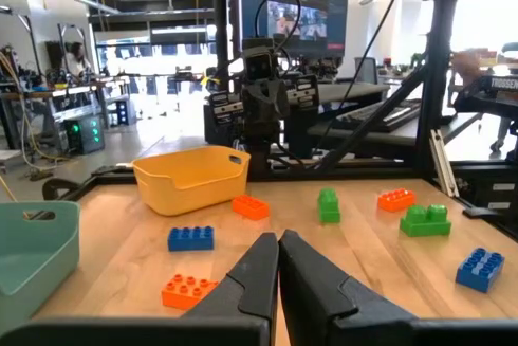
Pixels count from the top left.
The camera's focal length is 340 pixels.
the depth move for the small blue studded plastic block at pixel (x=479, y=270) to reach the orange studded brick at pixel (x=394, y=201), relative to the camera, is farther
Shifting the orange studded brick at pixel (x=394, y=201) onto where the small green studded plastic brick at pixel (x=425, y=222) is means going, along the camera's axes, 0.3 inches to the right, 1.1 inches down and 3.4 inches back.
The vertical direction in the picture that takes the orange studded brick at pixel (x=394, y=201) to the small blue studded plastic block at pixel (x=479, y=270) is down.
